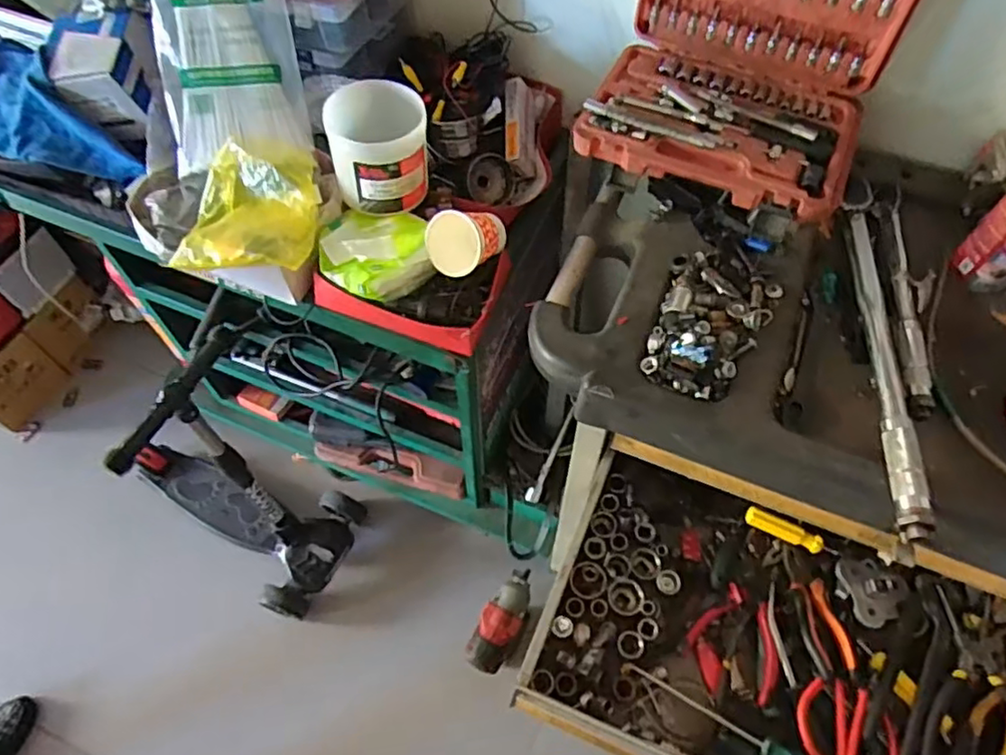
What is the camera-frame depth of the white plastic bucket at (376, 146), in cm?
76.3
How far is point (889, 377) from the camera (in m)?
0.631
